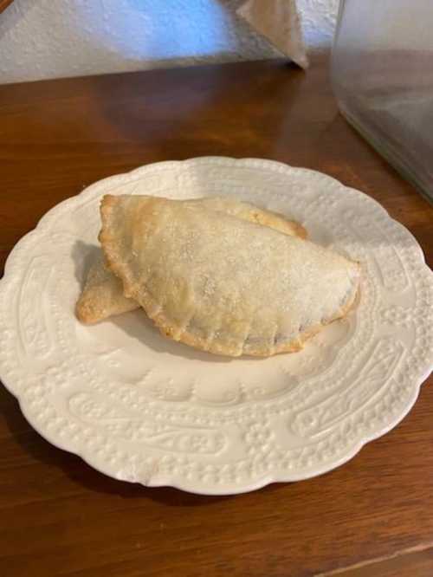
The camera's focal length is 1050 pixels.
how long the golden-brown empanada at (224, 275) in real life
a) 1.3 cm
b) 11.7 cm
c) 5.6 cm
d) 2.7 cm
b
Width of the golden-brown empanada at (224, 275) greater than 3 cm?
a) Yes
b) No
a
